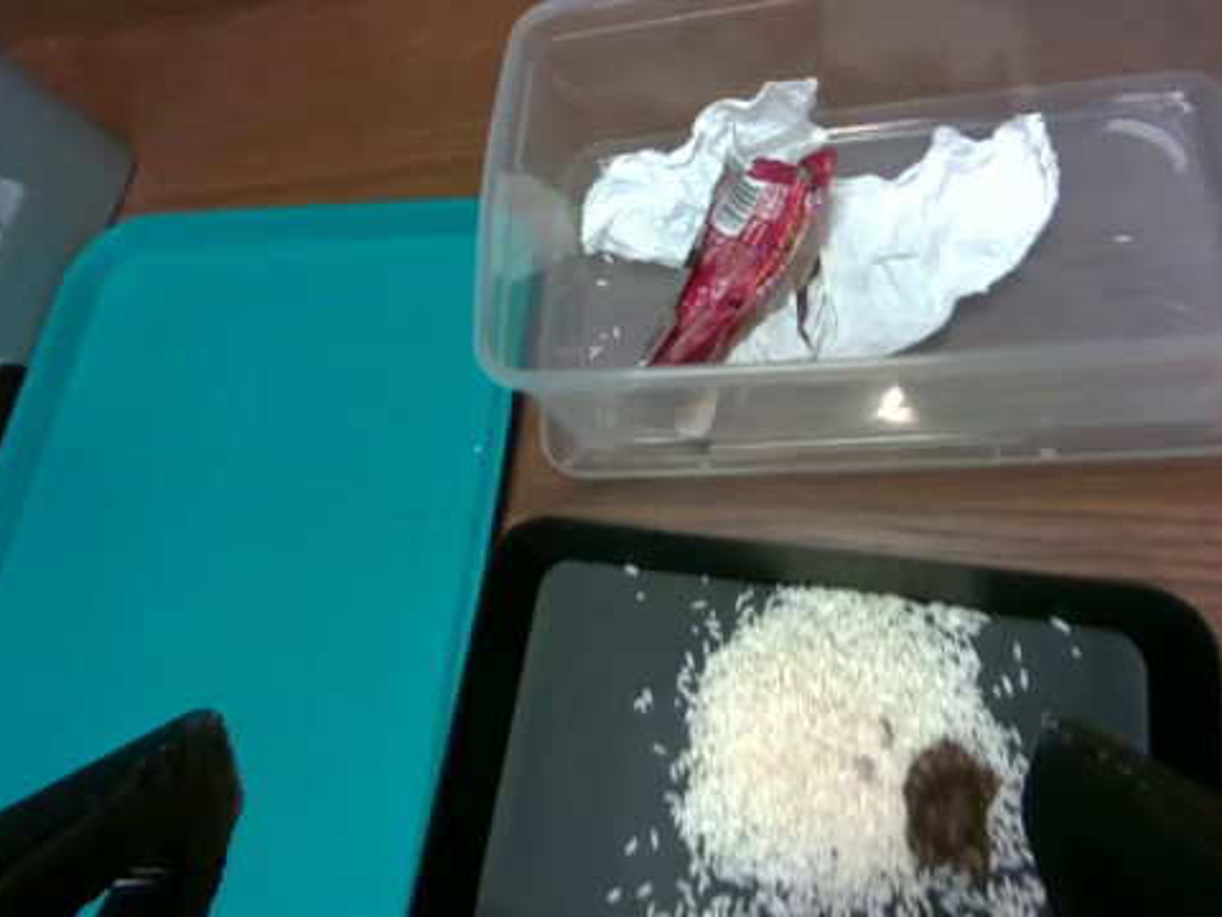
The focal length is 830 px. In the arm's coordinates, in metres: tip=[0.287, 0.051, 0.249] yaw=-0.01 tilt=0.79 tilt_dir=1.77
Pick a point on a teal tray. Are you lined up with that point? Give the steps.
Teal tray: at (222, 556)
Going straight down, the gripper lands at: (759, 753)
Gap right in the image ~ -0.267 m
Gap up in the image ~ 0.092 m
Image right, in the arm's axes = (cos(yaw), sin(yaw)) = (cos(-0.01), sin(-0.01)) = (1.000, -0.010)
Image up, in the arm's axes = (-sin(yaw), cos(yaw)) = (0.010, 1.000)
Move = gap right * image right + gap up * image up = -0.267 * (1.000, -0.010) + 0.092 * (0.010, 1.000) = (-0.266, 0.095) m
Target = tip + move = (0.287, 0.051) + (-0.266, 0.095) = (0.021, 0.146) m
Length of the move = sqrt((-0.266)**2 + 0.095**2) = 0.282 m
Lined up (within 0.02 m)? 0.282 >= 0.02, so no
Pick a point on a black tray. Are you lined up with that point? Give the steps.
Black tray: at (1139, 632)
Going straight down, the gripper lands at: (759, 753)
Gap right in the image ~ 0.144 m
Gap up in the image ~ 0.043 m
Image right, in the arm's axes = (cos(yaw), sin(yaw)) = (cos(-0.01), sin(-0.01)) = (1.000, -0.010)
Image up, in the arm's axes = (-sin(yaw), cos(yaw)) = (0.010, 1.000)
Move = gap right * image right + gap up * image up = 0.144 * (1.000, -0.010) + 0.043 * (0.010, 1.000) = (0.144, 0.042) m
Target = tip + move = (0.287, 0.051) + (0.144, 0.042) = (0.431, 0.093) m
Length of the move = sqrt(0.144**2 + 0.042**2) = 0.150 m
Lined up (within 0.02 m)? 0.150 >= 0.02, so no
